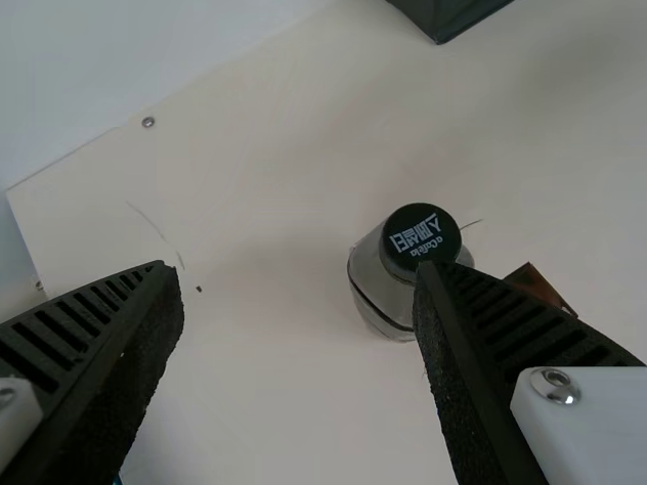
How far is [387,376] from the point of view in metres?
0.331

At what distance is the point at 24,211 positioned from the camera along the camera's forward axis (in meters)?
0.417

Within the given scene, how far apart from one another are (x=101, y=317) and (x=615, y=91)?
1.639 ft

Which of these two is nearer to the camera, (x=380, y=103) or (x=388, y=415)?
(x=388, y=415)

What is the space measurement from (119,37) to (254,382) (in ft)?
1.125

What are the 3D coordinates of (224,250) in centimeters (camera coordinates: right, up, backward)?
(-9.4, -0.7, -38.2)

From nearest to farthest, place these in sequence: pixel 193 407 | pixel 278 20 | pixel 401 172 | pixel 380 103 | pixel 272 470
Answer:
pixel 272 470
pixel 193 407
pixel 401 172
pixel 380 103
pixel 278 20

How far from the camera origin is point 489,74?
16.68 inches

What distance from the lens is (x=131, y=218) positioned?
1.322ft

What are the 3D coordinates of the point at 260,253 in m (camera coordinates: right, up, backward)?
(-0.059, -0.010, -0.377)

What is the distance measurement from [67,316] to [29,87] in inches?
15.06

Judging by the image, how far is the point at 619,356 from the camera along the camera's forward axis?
0.255ft

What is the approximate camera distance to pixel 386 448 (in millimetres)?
313

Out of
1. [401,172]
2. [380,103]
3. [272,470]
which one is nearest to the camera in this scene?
[272,470]

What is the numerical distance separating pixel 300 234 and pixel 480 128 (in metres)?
0.213

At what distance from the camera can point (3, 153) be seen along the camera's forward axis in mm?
396

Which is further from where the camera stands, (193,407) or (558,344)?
(193,407)

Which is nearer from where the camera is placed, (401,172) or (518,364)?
(518,364)

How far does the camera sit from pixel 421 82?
0.428 meters

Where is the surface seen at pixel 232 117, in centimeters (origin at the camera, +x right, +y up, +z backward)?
(-9.9, 13.7, -43.4)

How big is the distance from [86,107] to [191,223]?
0.168 m

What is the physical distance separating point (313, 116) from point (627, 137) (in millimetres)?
312

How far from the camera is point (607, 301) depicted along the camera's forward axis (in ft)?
1.098
